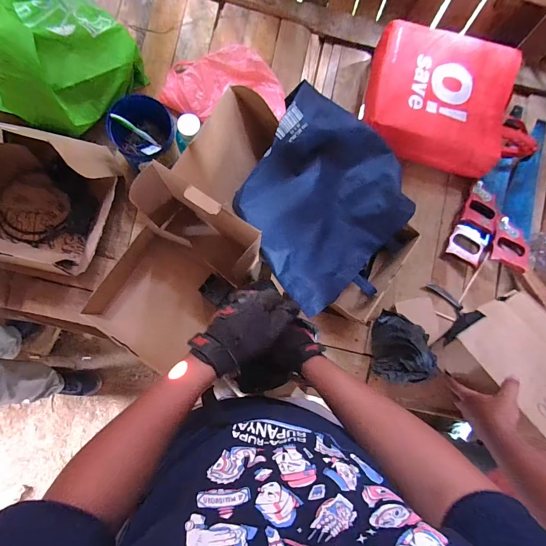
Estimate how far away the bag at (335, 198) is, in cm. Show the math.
Edge pixels: (380, 135), (276, 279)
True size ≈ 39.0 cm
Apparent size = √((380 - 276)² + (279 - 135)²) = 178 px
Focal length ≈ 320 px
Depth = focal length · true size / apparent size = 320 · 39.0 / 178 = 70.1 cm
